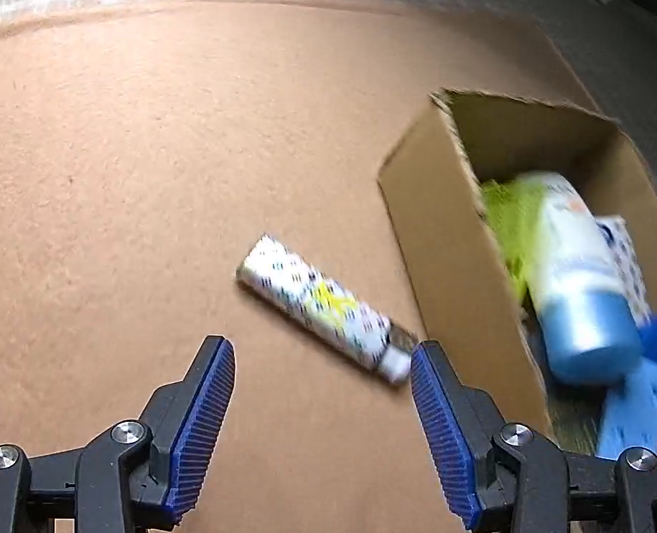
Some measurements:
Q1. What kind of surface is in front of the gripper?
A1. A flat, plain brown surface

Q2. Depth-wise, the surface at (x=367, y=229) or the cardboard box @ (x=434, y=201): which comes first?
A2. the cardboard box @ (x=434, y=201)

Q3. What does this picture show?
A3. Two black gripper fingers with ridged blue pads are open near a small patterned white object lying on a brown surface, beside an open cardboard box holding a white and blue bottle and other items.

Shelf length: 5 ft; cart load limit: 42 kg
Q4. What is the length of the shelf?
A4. 5 ft

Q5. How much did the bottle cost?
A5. Can't tell from the photo

